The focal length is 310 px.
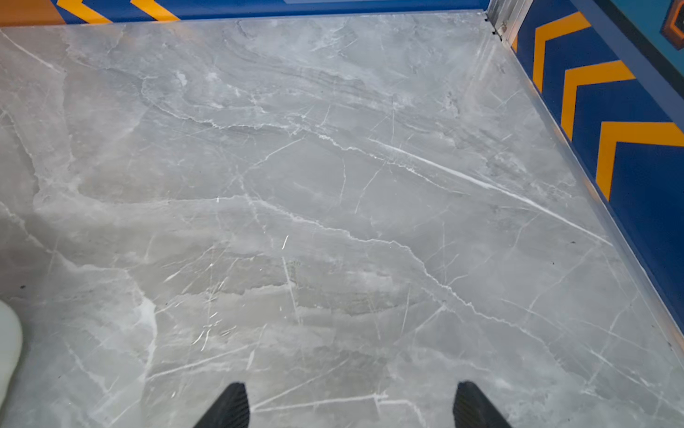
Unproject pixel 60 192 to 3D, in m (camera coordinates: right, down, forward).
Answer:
(-0.232, -0.017, 0.274)

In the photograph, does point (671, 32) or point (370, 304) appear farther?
point (671, 32)

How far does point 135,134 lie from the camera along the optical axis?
30.7 centimetres

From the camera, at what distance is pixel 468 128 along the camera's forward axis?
324mm

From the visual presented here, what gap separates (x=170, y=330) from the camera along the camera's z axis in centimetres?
21.8

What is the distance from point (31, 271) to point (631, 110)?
528 millimetres

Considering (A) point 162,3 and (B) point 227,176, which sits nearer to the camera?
(B) point 227,176

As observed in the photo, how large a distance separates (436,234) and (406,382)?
111 mm

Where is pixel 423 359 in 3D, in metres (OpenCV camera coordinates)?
(0.057, 0.094, 0.212)

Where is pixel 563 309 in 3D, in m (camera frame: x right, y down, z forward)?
(0.172, 0.069, 0.232)

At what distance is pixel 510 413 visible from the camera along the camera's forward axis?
0.198 m

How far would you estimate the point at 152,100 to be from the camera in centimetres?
32.9

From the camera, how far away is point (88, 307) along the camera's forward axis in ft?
0.738

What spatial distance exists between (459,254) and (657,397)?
0.160 meters

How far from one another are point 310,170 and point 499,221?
174 mm

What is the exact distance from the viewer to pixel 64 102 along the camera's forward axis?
0.325 meters

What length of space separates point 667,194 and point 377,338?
0.288m

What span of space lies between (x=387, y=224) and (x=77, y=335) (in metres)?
0.228

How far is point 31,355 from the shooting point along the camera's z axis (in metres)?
0.210

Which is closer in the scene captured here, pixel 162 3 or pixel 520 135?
pixel 520 135

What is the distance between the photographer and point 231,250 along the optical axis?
0.807 feet

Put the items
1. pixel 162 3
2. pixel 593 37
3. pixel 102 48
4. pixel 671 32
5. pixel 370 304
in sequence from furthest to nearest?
pixel 162 3, pixel 102 48, pixel 593 37, pixel 671 32, pixel 370 304

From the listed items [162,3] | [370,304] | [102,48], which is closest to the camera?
[370,304]
